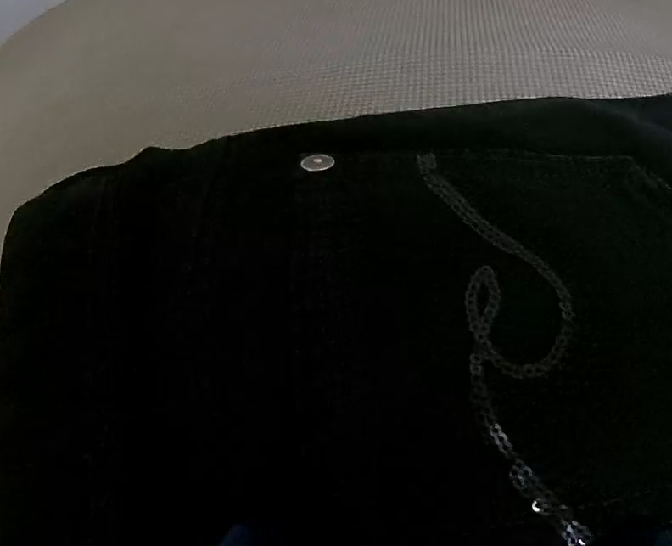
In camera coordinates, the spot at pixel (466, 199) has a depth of 5.5 in.
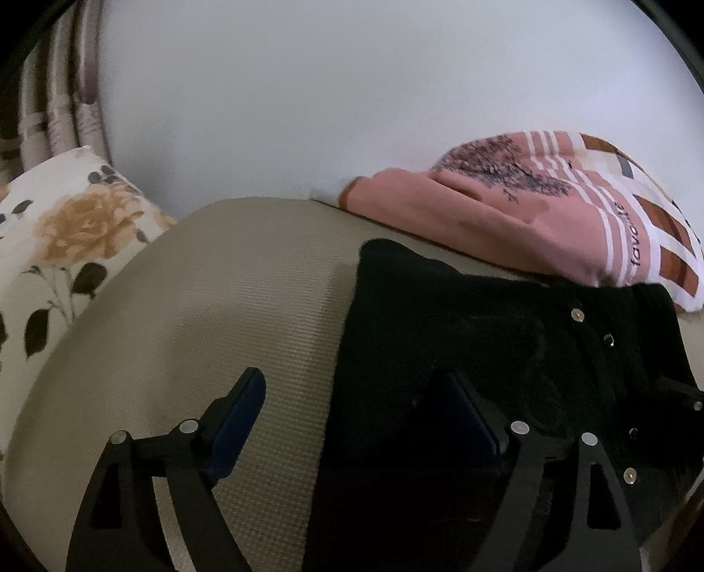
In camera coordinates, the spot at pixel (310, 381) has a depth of 5.9 in.
